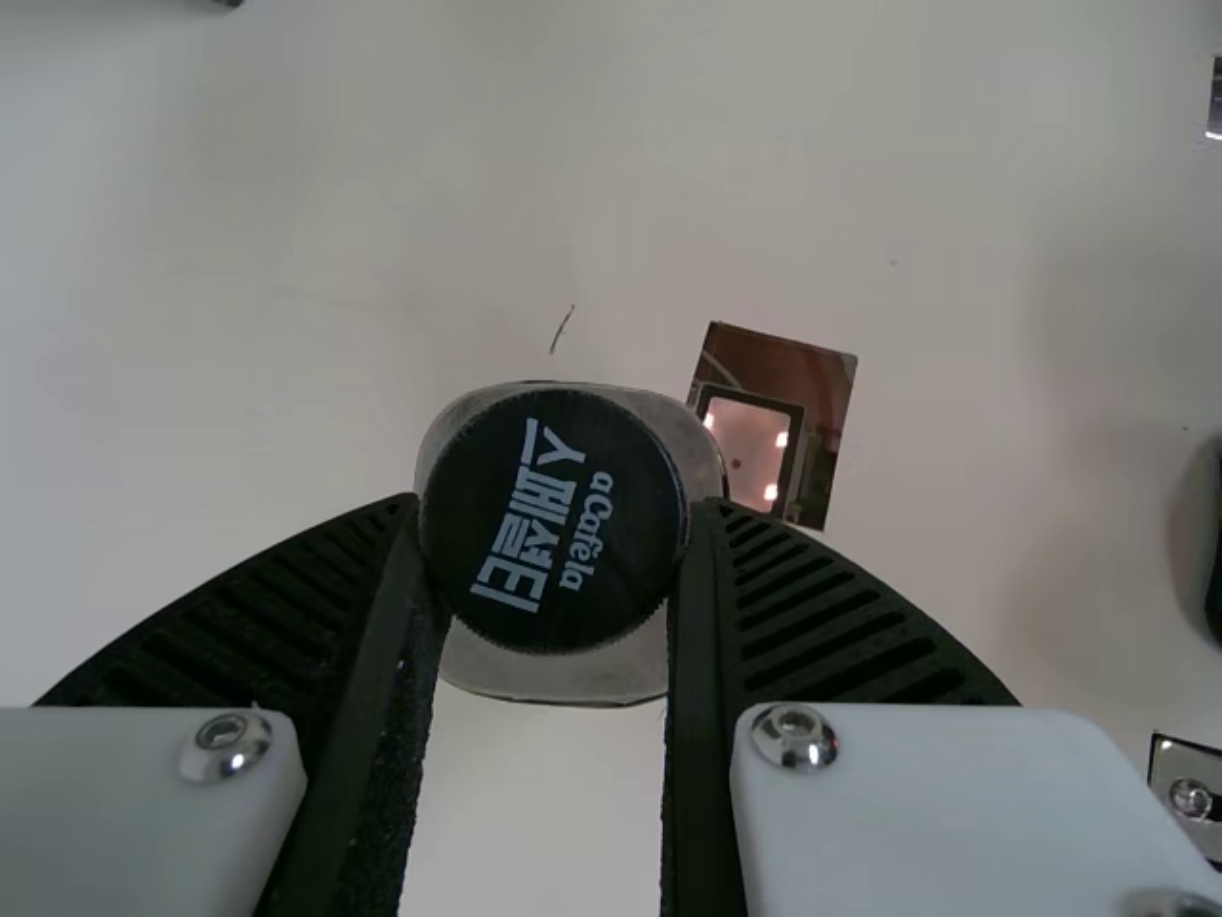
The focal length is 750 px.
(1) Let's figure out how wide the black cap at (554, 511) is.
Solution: 1.5 inches
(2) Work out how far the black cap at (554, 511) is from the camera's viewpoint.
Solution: 4.2 inches
